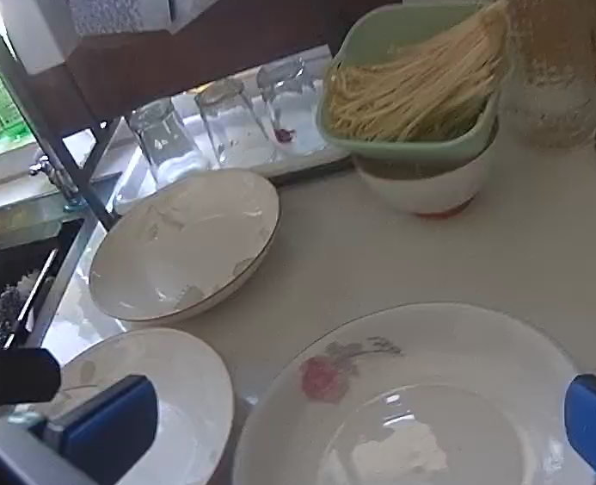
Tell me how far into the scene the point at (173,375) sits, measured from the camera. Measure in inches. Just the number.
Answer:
17.8
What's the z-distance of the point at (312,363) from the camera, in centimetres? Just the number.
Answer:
39.6
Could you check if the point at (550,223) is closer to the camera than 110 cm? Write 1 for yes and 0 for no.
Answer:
1
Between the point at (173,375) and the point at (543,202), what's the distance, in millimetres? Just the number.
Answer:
311
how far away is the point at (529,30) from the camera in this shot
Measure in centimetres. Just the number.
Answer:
47.7
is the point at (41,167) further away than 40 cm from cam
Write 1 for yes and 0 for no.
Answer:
1
